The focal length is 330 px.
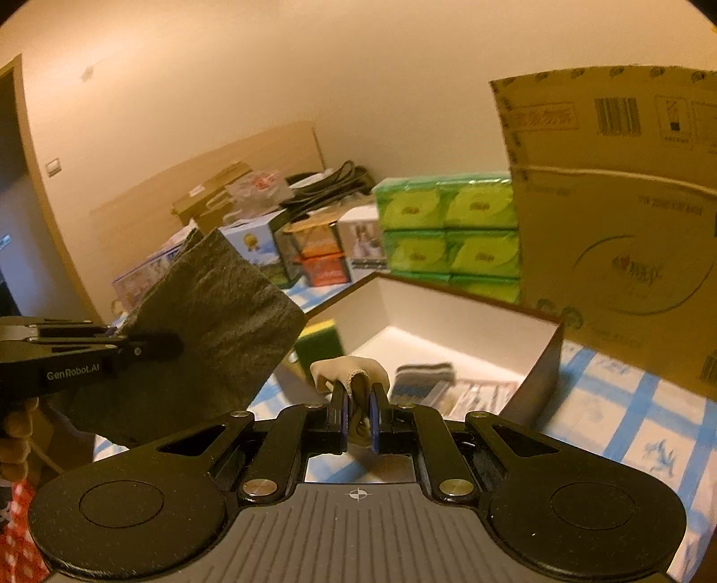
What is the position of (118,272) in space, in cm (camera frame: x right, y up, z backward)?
(-120.8, 18.3, -137.9)

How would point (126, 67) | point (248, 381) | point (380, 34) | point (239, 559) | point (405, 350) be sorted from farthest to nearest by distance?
point (126, 67)
point (380, 34)
point (405, 350)
point (248, 381)
point (239, 559)

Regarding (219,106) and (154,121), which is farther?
(219,106)

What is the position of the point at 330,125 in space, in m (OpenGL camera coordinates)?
(-0.142, 0.969, -1.593)

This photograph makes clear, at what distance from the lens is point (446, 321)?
0.505m

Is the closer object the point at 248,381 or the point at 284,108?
the point at 248,381

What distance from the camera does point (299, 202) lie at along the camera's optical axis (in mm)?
1356

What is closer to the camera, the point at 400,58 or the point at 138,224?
the point at 400,58

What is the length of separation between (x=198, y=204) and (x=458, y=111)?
1.149 m

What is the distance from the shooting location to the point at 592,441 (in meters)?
0.303

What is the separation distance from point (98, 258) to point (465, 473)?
1916 millimetres

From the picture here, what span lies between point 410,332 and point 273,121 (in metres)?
1.617

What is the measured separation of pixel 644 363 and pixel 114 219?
194.4 cm

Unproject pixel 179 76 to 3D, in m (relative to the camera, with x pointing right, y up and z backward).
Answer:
(-0.954, 1.244, -1.287)

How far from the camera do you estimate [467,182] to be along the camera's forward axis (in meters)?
0.492

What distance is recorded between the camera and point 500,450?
0.221ft

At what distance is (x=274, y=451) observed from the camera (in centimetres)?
7.0

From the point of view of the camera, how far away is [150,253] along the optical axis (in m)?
1.432

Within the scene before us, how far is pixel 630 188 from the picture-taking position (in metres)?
0.266

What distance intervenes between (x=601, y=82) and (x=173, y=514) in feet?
1.473

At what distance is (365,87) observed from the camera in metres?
1.241

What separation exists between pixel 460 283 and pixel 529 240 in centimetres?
16.2

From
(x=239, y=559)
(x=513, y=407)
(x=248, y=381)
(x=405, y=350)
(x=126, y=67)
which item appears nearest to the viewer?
(x=239, y=559)
